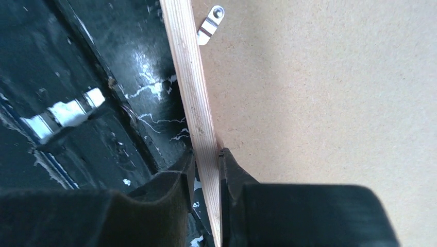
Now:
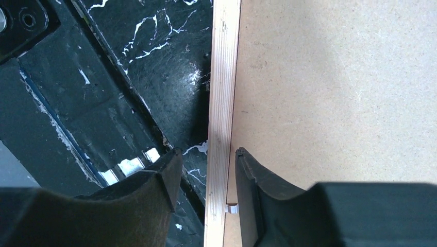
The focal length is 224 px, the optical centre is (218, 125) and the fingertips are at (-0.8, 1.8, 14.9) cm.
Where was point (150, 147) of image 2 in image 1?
[92, 87]
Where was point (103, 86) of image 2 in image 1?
[25, 2]
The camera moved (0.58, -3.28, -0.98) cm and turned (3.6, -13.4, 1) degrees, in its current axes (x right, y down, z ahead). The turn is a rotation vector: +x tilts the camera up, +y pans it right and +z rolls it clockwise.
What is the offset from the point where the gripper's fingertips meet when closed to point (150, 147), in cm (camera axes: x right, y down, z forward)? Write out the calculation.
Same point in image 1: (92, 87)
Lens distortion: small
Corrected for the turn = (92, 87) rotated by (-3.6, 13.4, -1) degrees = (154, 106)
Parallax in y = 106 − 147 = -41 px
Pixels from centre = 106 − 125 = -19 px
Depth = (focal length × move down − pixels from centre × move ahead) ÷ parallax = (224 × (-3.28) − (-19) × (-0.98)) ÷ (-41) = (-734.72 − 18.62) ÷ (-41) = -753.34 ÷ (-41) = 18.4 cm
Right of the camera = (x − centre x) × depth ÷ focal length = (150 − 218) × 18.4 ÷ 224 = -5.6 cm
Down from the camera = (y − centre y) × depth ÷ focal length = (147 − 125) × 18.4 ÷ 224 = 1.8 cm
From the fingertips = (right, down, depth) − fingertips = (-5.6, 1.8, 18.4) − (-0.8, 1.8, 14.9) = (-4.8, 0.0, 3.5) cm
Between the fingers? no
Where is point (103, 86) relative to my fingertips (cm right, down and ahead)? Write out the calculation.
Same point in image 1: (25, 2)
Lens distortion: small
Corrected for the turn = (25, 2) rotated by (-3.6, 13.4, -1) degrees = (104, 38)
Parallax in y = 38 − 86 = -48 px
Pixels from centre = 38 − 125 = -87 px
Depth = (focal length × move down − pixels from centre × move ahead) ÷ parallax = (224 × (-3.28) − (-87) × (-0.98)) ÷ (-48) = (-734.72 − 85.26) ÷ (-48) = -819.98 ÷ (-48) = 17.1 cm
Right of the camera = (x − centre x) × depth ÷ focal length = (103 − 218) × 17.1 ÷ 224 = -8.8 cm
Down from the camera = (y − centre y) × depth ÷ focal length = (86 − 125) × 17.1 ÷ 224 = -3.0 cm
From the fingertips = (right, down, depth) − fingertips = (-8.8, -3.0, 17.1) − (-0.8, 1.8, 14.9) = (-8.0, -4.8, 2.2) cm
Between the fingers? no
